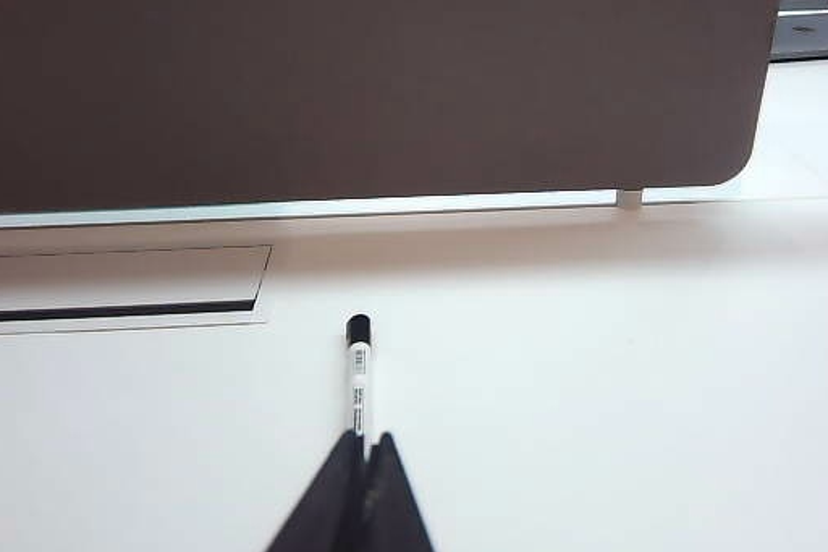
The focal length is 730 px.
Please estimate how far the marker at (358, 371) lies ahead of the gripper tips along its pointing axis. (Unit: cm)
Answer: ~26.0cm
Where is the marker at (358, 371) left-right relative to the gripper fingers, and how far, in cm?
Answer: left: 4.6cm
